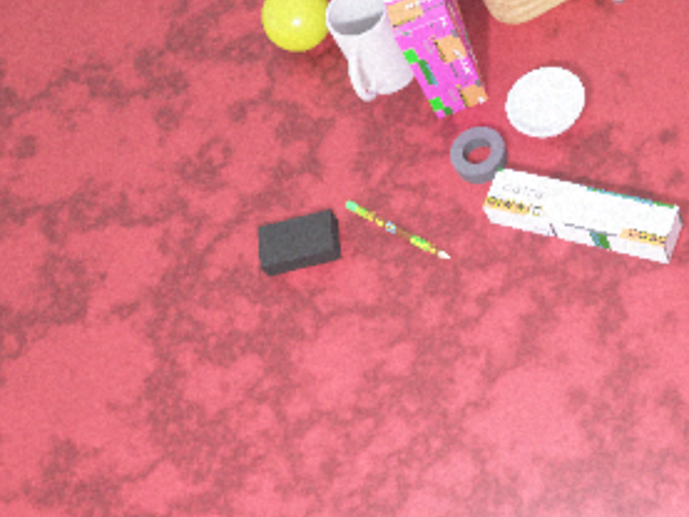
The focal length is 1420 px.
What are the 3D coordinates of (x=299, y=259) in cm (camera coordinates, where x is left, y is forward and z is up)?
(4.7, 151.5, -0.1)

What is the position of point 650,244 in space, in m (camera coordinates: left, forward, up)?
(-0.299, 1.365, 0.014)

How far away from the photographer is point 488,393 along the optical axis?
1.394 metres

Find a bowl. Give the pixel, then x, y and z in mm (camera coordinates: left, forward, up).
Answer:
[545,103], at (-218, 1515, 168)

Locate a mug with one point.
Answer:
[371,48]

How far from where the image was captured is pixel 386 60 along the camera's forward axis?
154.8 cm

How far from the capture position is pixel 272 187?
62.82 inches

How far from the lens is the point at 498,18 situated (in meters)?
1.586

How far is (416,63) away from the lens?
1.468 m

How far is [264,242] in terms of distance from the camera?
1.534 metres

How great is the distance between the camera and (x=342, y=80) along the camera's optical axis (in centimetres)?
162.8

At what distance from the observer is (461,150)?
150.8cm

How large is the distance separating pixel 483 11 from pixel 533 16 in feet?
0.203

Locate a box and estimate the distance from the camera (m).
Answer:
(583, 215), 1.405 m
